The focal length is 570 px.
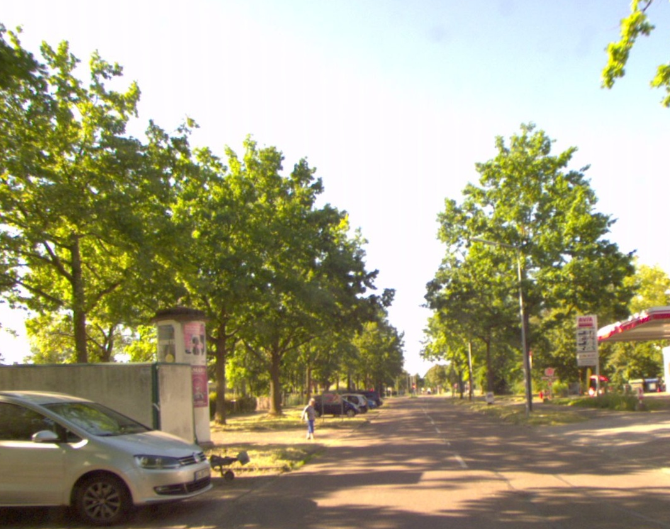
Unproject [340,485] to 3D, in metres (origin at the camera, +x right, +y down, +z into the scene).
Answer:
(0.10, 4.07, 10.12)

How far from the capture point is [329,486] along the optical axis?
1005 centimetres

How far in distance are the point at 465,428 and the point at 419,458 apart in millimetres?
11286

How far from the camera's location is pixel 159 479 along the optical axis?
721cm

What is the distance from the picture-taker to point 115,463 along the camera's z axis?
7.09 metres

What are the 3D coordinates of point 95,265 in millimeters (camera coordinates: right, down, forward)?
(-7078, 188, 18736)

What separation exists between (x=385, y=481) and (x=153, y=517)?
4.56 metres

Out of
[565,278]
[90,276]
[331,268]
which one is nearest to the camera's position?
[90,276]

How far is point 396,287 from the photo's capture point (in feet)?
131

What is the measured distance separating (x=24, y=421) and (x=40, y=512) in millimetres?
1166

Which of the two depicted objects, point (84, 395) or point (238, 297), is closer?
point (84, 395)

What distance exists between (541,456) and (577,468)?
96.0 inches

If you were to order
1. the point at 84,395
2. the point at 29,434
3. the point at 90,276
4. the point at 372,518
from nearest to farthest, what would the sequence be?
the point at 372,518 → the point at 29,434 → the point at 84,395 → the point at 90,276

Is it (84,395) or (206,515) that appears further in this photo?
(84,395)

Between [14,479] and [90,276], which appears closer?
[14,479]

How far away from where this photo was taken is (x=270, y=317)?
31.5 meters

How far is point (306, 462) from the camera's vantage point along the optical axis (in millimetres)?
13048

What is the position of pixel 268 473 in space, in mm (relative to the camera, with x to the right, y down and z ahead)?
(-1380, 4333, 11561)

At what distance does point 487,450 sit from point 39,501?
11462 millimetres

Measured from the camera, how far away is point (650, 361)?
57886mm

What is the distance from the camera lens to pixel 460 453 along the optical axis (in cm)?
1438

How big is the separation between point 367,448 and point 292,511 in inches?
360

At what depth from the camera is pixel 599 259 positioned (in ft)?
93.4
